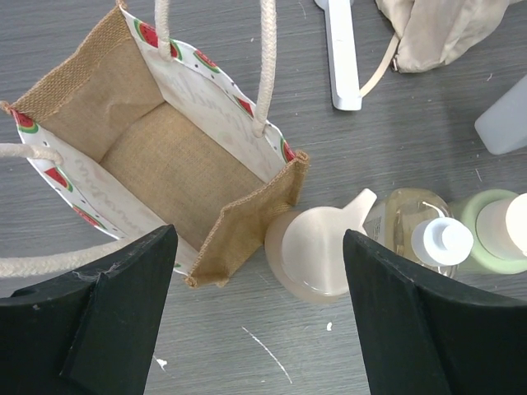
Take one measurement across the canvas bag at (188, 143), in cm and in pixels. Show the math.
Real span ≈ 20.5 cm
Edges: (23, 143), (286, 143)
Span in the image = 286 − 23 = 263 px
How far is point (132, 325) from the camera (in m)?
0.101
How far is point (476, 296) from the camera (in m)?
0.072
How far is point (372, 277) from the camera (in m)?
0.111
